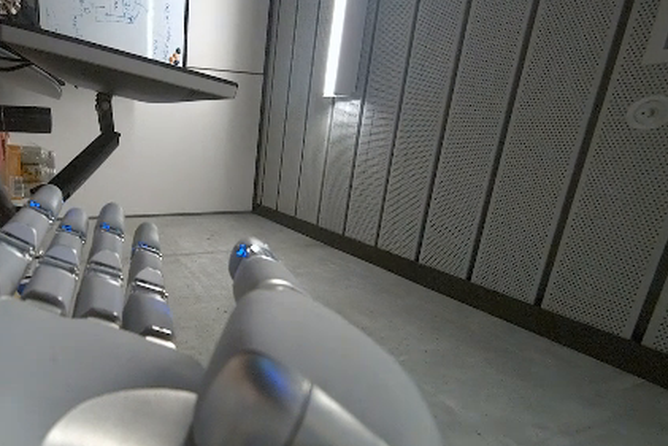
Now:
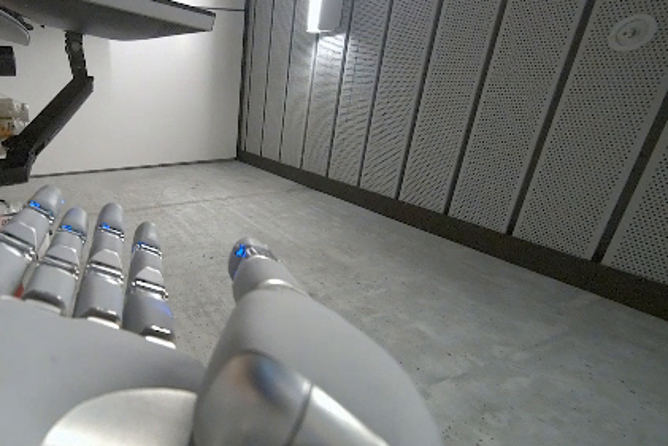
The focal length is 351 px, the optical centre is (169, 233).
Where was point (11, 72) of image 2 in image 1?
[47, 129]
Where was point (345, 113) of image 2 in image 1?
[361, 174]
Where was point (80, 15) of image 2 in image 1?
[112, 79]
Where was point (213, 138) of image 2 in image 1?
[230, 192]
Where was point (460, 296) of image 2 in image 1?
[489, 369]
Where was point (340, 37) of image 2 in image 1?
[356, 102]
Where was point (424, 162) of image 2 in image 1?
[443, 226]
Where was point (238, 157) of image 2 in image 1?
[255, 211]
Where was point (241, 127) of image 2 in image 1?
[258, 181]
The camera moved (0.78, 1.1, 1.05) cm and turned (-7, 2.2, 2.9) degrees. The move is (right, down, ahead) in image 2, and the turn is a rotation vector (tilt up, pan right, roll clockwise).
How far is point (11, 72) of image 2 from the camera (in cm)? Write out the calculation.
Same point in image 1: (47, 129)
Lens distortion: small, but non-square pixels can throw off triangulation
Depth ≈ 47.3 cm
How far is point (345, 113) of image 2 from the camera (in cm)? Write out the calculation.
Same point in image 1: (361, 174)
Lens distortion: small, but non-square pixels can throw off triangulation
Depth ≈ 164.2 cm
